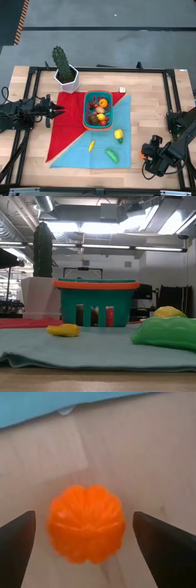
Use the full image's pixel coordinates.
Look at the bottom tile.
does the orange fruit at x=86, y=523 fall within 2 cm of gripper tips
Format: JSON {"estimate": true}
